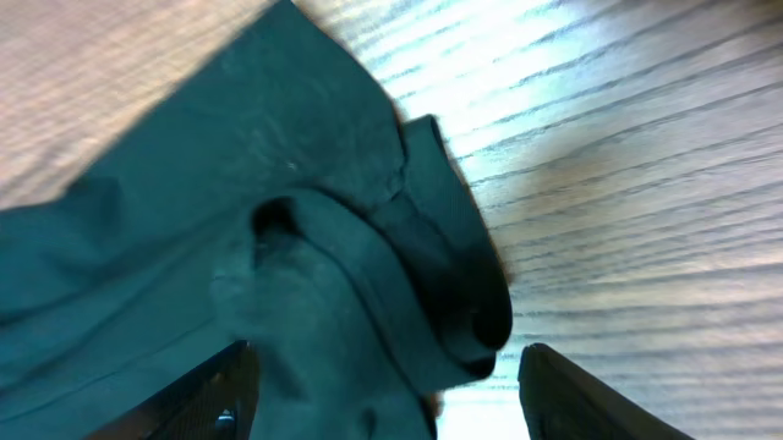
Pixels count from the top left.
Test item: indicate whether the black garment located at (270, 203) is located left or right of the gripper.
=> left
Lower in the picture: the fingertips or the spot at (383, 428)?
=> the spot at (383, 428)
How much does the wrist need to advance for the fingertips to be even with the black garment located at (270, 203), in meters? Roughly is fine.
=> 0.09
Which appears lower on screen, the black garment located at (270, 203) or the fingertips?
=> the fingertips
